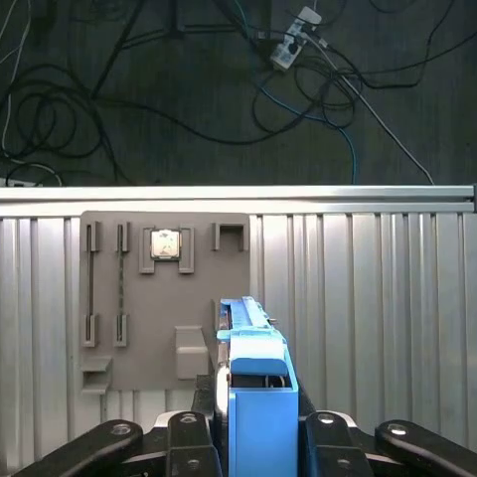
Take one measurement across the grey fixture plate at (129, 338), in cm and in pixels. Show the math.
Physical size ≈ 21.2 cm
Edge pixels: (164, 213), (164, 388)
Apparent size = 388 - 213 = 175 px
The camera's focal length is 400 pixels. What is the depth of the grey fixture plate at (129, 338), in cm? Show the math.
Depth = focal length · physical size / apparent size = 400 · 21.2 / 175 = 48.5 cm
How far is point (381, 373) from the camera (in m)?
0.507
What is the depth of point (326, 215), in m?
0.506
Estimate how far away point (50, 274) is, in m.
0.470
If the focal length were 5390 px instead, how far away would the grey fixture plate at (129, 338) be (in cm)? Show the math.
Depth = focal length · physical size / apparent size = 5390 · 21.2 / 175 = 653.0 cm
